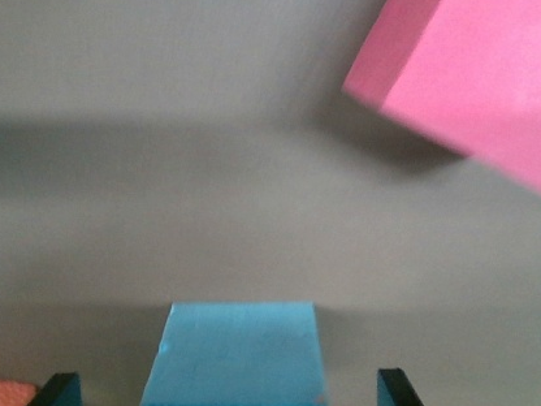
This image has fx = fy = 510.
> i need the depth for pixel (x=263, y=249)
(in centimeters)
Looks like 20.1 centimeters.
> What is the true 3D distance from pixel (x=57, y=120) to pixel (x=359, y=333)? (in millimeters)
Just about 148 millimeters.
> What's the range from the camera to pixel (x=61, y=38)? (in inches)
Somewhere near 7.0 inches.
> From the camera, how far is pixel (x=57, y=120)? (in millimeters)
Around 187 millimeters.
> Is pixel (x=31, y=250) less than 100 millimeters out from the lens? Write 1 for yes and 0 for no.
0
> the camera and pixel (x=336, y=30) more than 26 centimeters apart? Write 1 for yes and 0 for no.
0
